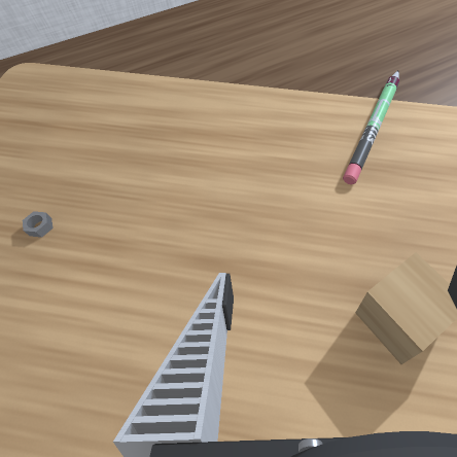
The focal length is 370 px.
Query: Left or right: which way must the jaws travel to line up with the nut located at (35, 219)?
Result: left
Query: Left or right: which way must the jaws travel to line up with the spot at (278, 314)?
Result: left
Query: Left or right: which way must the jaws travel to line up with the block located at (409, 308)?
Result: right
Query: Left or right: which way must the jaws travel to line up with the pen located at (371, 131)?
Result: right
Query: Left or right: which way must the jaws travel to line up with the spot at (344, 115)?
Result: right
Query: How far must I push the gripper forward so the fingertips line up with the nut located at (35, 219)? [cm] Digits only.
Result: 8
